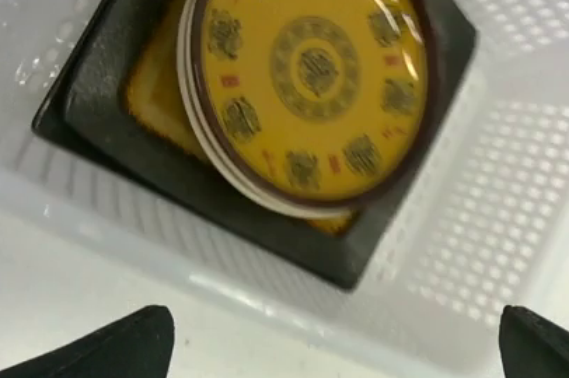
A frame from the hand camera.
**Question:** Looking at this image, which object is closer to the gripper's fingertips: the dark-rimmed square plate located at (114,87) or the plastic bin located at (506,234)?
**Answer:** dark-rimmed square plate

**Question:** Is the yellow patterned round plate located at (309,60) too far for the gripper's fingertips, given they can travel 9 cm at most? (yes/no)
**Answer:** yes

